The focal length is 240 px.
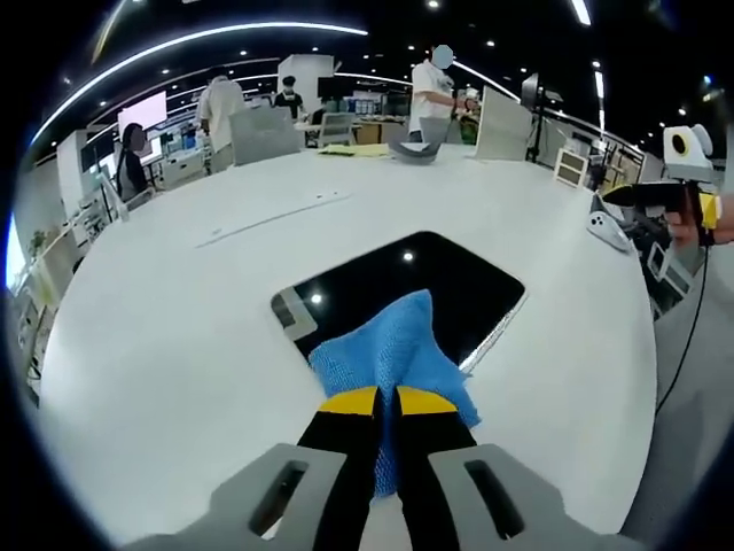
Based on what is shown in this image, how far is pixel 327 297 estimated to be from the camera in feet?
0.712

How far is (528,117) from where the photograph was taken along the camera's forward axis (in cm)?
105.5

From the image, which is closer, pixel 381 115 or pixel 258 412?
pixel 258 412

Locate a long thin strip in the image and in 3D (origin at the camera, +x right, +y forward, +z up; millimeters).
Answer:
[271,218], at (-176, 356, 101)

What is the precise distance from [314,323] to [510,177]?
0.850m

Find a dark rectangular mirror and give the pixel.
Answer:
(424,281)

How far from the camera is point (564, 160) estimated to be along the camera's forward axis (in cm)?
90.1

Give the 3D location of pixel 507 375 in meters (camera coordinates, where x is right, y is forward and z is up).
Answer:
(0.101, 0.162, -0.075)

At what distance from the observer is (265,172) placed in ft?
2.018

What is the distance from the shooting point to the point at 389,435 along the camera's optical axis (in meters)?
0.097

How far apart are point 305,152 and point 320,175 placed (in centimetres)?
43.2

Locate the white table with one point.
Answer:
[172, 333]

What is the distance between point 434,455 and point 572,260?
402 millimetres

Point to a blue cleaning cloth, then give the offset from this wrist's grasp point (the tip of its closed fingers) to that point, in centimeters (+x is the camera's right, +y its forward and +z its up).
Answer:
[390, 356], offset (0.8, 0.0, 1.1)

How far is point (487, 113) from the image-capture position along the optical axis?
2.663 ft

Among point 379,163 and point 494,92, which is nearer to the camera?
point 379,163

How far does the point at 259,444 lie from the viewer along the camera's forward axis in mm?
116

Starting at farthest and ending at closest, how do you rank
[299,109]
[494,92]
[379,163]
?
[299,109] → [494,92] → [379,163]

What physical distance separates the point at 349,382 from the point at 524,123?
166.5 centimetres

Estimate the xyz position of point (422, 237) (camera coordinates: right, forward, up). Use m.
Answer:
(0.055, 0.309, 0.057)

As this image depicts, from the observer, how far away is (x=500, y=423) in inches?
5.23
